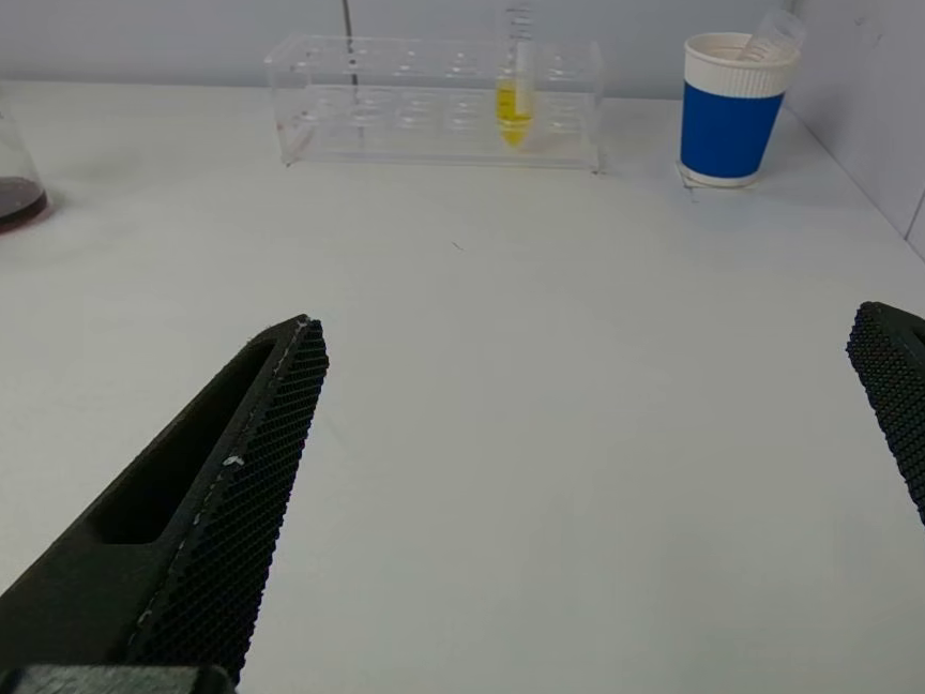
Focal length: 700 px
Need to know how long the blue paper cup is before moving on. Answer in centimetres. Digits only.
11.1

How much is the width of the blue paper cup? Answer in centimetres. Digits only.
6.3

